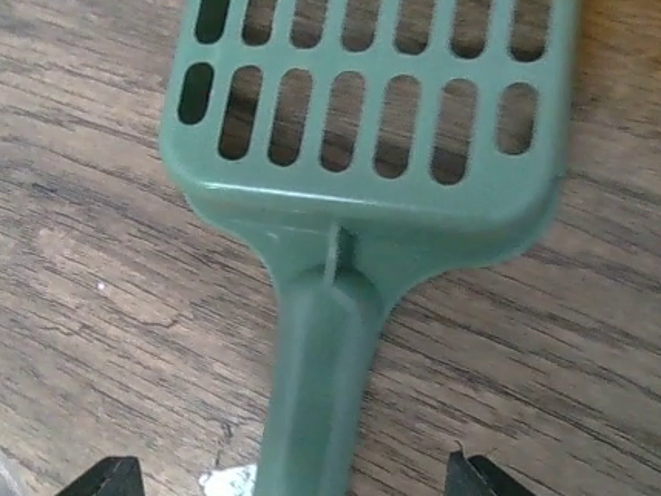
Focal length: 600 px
1. Give the depth of pixel (260,283) relative to the camera. Tell me briefly.
Close to 0.141 m.
2. Length of the straight line joining pixel (507,125) and pixel (260,283)? Tell me briefly.
About 0.065 m.
3. Looking at this photo, what's the depth of pixel (647,227)? Tell me briefly.
About 0.130 m from the camera.
4. Where along the depth axis is pixel (507,125), counting from the camera? Answer in a sentence.
I'd say 0.134 m.
5. Measure the straight-line distance from pixel (647,227) to pixel (207,138). Tell me briefly.
~0.095 m
